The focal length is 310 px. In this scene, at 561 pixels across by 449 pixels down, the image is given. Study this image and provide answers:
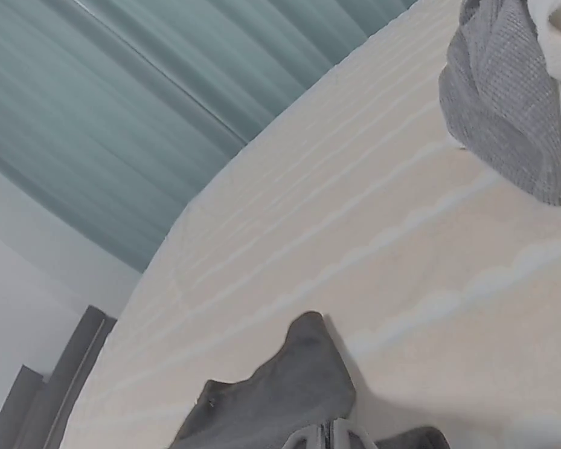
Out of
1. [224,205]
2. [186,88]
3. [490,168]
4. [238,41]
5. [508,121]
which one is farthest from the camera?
[186,88]

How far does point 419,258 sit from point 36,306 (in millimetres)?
2769

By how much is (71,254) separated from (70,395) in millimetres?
1057

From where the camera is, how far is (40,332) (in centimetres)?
199.0

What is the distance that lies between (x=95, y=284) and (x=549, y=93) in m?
2.755

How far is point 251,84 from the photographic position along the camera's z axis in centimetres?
144.4

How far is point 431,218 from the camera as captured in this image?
0.660 feet

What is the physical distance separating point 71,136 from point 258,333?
209.3 cm

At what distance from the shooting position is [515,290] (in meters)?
0.122

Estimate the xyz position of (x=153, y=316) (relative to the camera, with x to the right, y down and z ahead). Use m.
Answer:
(-0.288, 0.200, 0.664)

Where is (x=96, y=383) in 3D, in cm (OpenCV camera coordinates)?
(-56.7, 45.3, 80.1)

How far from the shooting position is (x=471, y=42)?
0.175 metres

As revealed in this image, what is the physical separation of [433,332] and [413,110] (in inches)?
10.67

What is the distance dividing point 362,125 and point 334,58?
1065 millimetres

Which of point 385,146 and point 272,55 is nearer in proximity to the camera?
point 385,146

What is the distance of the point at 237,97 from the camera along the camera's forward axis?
4.929ft

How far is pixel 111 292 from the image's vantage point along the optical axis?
2.353 m

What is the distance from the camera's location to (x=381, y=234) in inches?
9.14

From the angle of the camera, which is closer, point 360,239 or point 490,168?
point 490,168

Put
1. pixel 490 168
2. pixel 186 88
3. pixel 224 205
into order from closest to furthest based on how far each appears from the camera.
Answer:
pixel 490 168 < pixel 224 205 < pixel 186 88

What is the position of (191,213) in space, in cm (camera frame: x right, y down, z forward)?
(-34.4, -4.7, 121.0)

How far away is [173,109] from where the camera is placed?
5.208 ft

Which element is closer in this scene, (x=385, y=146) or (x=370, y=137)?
(x=385, y=146)
